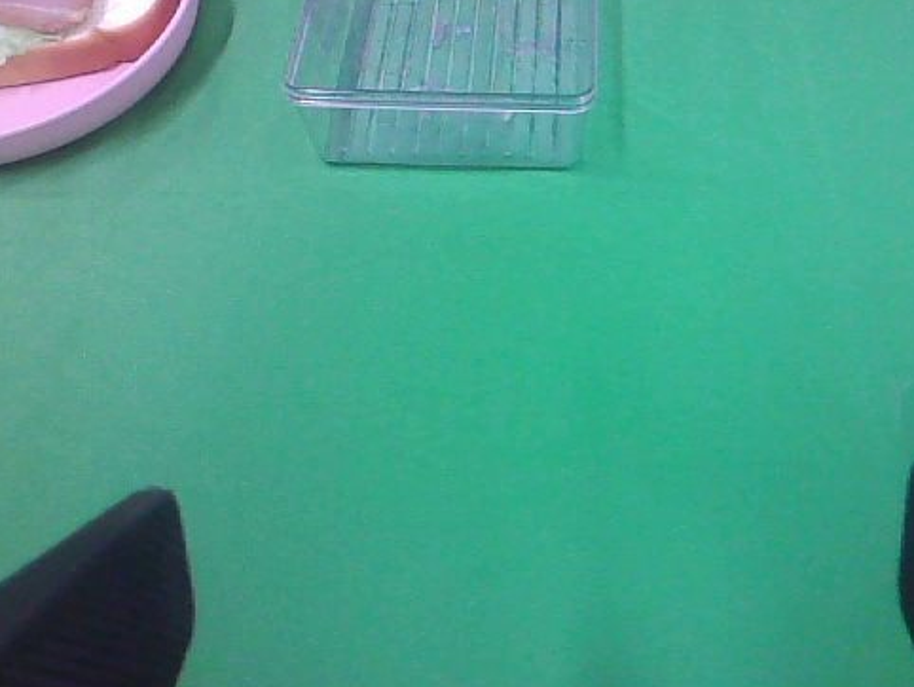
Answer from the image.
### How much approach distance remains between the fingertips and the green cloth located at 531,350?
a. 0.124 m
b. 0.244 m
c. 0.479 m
b

